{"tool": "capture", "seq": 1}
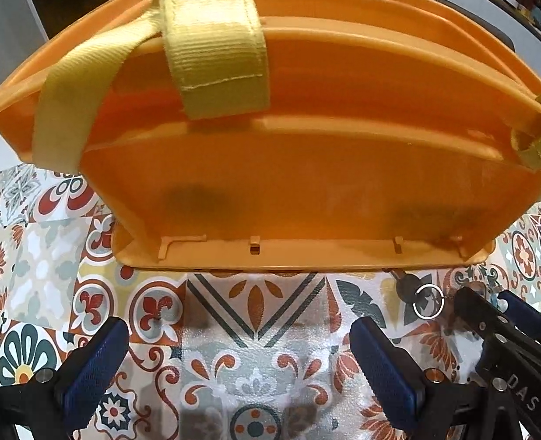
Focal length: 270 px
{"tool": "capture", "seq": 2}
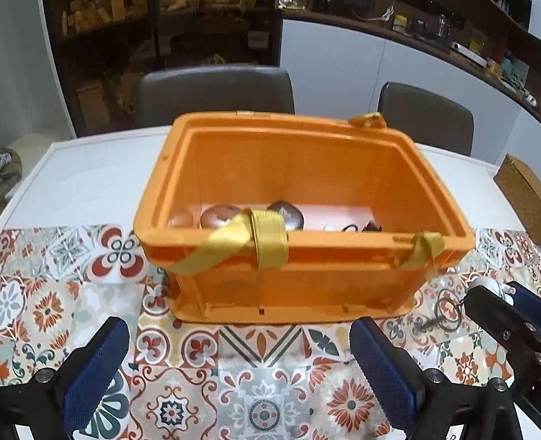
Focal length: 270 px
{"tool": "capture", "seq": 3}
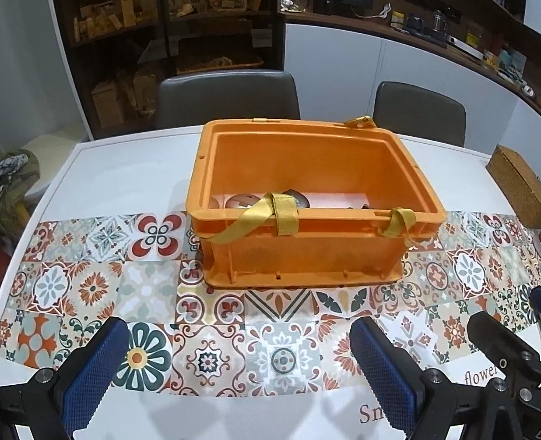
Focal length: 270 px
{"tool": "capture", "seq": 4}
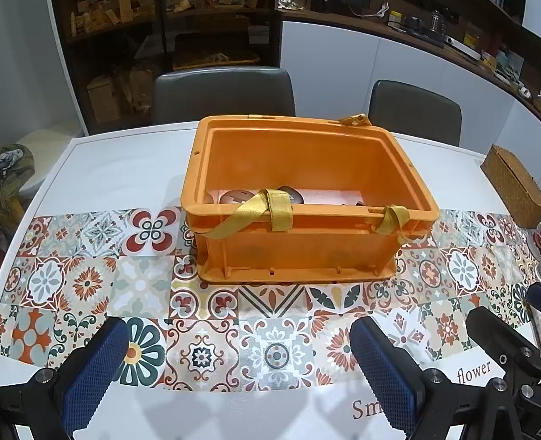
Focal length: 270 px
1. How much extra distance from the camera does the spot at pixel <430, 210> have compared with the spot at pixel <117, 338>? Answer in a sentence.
The additional distance from the camera to the spot at pixel <430, 210>, beyond the spot at pixel <117, 338>, is 195 mm.
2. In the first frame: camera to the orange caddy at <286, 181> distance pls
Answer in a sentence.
The camera's distance to the orange caddy at <286, 181> comes out to 108 mm.
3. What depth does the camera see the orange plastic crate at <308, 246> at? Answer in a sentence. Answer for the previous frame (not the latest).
The estimated depth of the orange plastic crate at <308, 246> from the camera is 304 mm.
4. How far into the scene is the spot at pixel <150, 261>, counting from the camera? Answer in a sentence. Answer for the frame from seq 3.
The distance between the lens and the spot at pixel <150, 261> is 373 mm.
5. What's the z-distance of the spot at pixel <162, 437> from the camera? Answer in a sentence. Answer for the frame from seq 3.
The z-distance from the camera to the spot at pixel <162, 437> is 214 mm.
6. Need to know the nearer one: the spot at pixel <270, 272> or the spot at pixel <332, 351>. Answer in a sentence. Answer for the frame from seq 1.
Between the spot at pixel <270, 272> and the spot at pixel <332, 351>, the one that comes first in depth is the spot at pixel <332, 351>.
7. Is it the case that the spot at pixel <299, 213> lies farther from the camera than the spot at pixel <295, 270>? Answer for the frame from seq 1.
No.
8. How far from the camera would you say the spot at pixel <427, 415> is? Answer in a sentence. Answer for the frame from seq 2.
Looking through the camera, the spot at pixel <427, 415> is about 49 mm away.
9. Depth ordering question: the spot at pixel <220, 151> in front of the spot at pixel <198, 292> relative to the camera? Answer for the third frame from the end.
No.
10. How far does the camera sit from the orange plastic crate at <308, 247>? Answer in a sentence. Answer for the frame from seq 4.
The depth of the orange plastic crate at <308, 247> is 318 mm.
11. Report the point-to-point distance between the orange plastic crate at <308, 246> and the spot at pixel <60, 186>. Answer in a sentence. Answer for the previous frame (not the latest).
In the real scene, the orange plastic crate at <308, 246> and the spot at pixel <60, 186> are separated by 568 mm, point to point.
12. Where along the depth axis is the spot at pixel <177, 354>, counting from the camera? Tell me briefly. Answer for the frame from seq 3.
The spot at pixel <177, 354> sits 286 mm from the camera.
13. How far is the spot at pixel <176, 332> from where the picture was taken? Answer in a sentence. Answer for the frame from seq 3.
Judging by eye, the spot at pixel <176, 332> is 306 mm from the camera.
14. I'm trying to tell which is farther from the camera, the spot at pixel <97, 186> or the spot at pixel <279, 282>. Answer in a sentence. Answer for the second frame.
Of the spot at pixel <97, 186> and the spot at pixel <279, 282>, the one sitting further away is the spot at pixel <97, 186>.
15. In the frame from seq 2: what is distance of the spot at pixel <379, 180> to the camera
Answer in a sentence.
The camera sees the spot at pixel <379, 180> at a depth of 361 mm.
